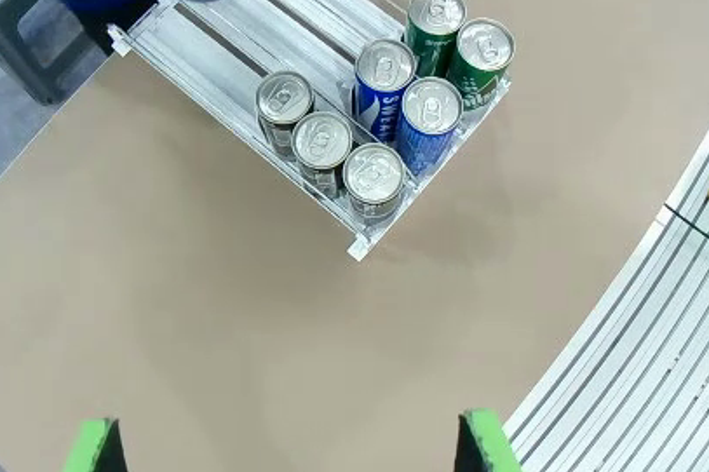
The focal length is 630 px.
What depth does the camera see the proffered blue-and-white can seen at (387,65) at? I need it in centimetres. 51.6
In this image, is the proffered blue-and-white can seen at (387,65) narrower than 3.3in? Yes.
